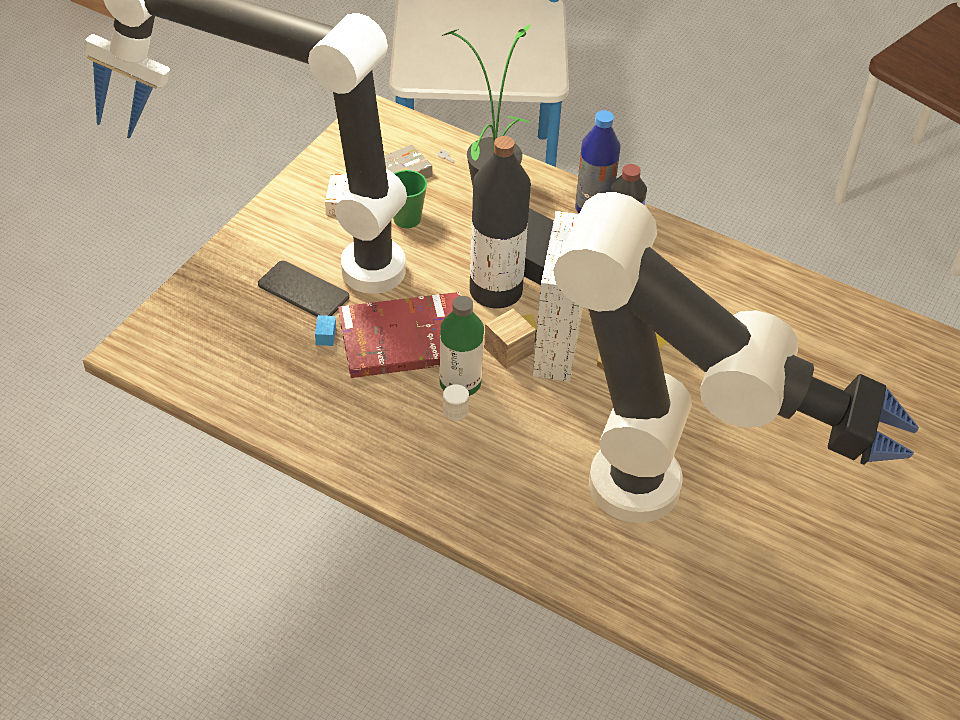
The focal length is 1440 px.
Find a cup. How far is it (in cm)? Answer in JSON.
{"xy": [413, 198], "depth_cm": 239.4}
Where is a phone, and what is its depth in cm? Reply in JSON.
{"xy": [303, 289], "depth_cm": 233.9}
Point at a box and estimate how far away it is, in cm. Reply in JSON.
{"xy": [556, 312], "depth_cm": 212.5}
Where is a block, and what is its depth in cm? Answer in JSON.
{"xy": [325, 330], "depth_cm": 225.7}
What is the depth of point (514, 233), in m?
2.218
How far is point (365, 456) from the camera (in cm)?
212.6
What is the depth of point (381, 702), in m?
2.897
